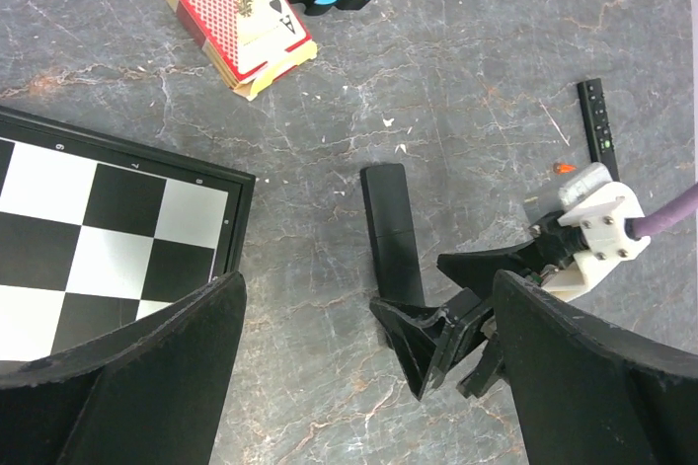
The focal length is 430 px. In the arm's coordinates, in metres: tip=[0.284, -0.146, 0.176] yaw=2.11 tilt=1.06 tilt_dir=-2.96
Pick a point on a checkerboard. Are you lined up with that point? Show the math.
Checkerboard: pixel (89, 237)
Where the gripper would land if lowered vertically: (241, 273)
Offset right in the image ≈ -0.086 m
Offset up in the image ≈ 0.021 m
Image right, in the arm's axes = (cos(yaw), sin(yaw)) = (cos(2.11), sin(2.11)) = (-0.513, 0.858)
Image up, in the arm's axes = (-sin(yaw), cos(yaw)) = (-0.858, -0.513)
Move = offset right × image right + offset up × image up = -0.086 × (-0.513, 0.858) + 0.021 × (-0.858, -0.513) = (0.026, -0.085) m
Goal = tip + move = (0.284, -0.146) + (0.026, -0.085) = (0.310, -0.231) m
Length of the move = √(0.026² + (-0.085)²) = 0.089 m
Lined up (within 0.02 m)? 0.089 ≥ 0.02, so no
